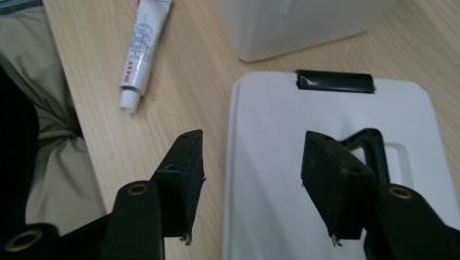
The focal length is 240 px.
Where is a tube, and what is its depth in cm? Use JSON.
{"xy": [143, 51], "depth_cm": 21.6}
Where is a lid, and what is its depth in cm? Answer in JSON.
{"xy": [277, 151], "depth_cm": 18.6}
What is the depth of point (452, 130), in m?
0.232
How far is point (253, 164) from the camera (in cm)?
18.2
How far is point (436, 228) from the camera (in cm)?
5.4
